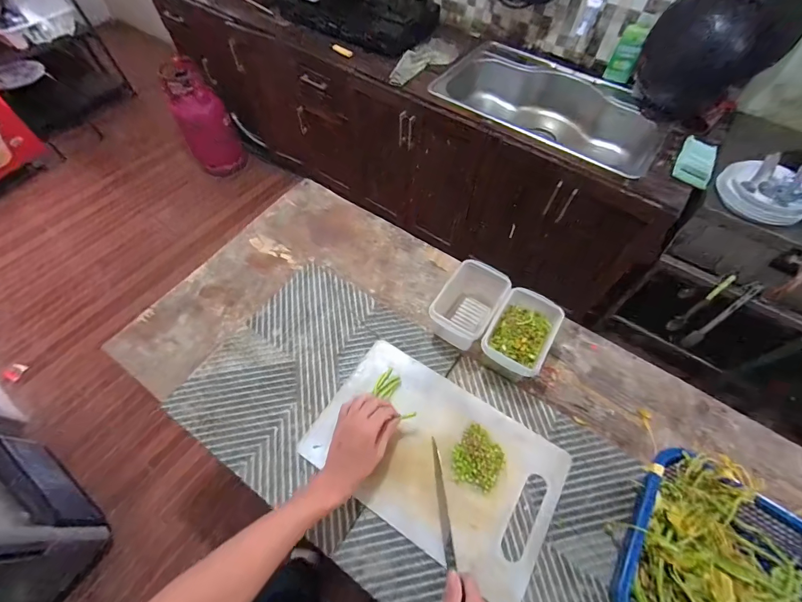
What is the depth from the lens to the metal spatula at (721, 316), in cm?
109.8
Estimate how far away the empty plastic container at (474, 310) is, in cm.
70.5
